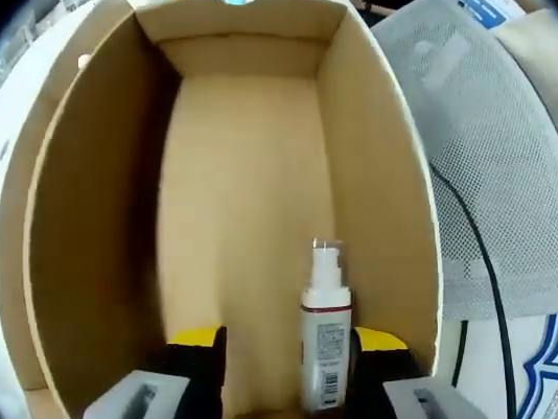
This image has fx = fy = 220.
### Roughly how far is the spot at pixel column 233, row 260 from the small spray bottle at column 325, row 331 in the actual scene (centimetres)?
7.2 cm

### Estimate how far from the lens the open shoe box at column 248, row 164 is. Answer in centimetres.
15.4 cm

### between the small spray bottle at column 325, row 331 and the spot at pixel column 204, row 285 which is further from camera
the spot at pixel column 204, row 285

